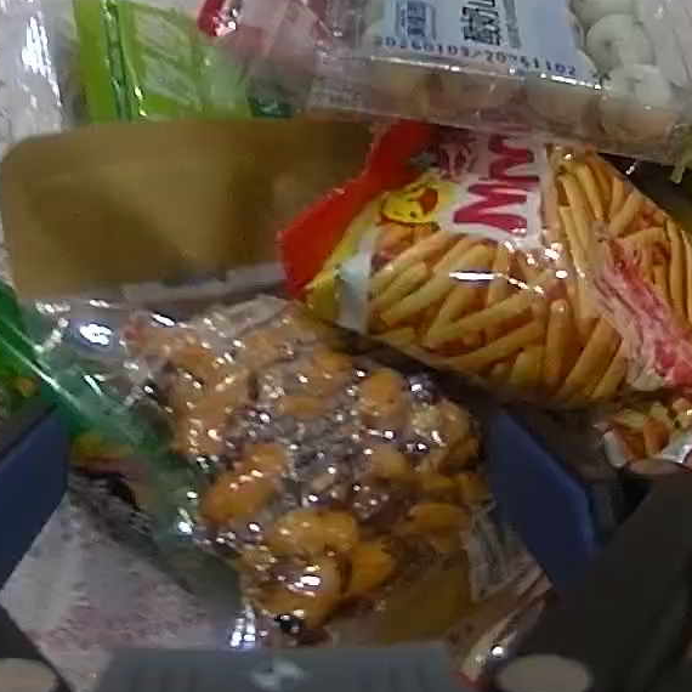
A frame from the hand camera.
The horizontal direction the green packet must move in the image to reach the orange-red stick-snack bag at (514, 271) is right.
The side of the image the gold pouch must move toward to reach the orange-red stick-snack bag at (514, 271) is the right.
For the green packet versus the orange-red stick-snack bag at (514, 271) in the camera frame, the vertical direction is up.
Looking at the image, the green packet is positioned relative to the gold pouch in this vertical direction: up.
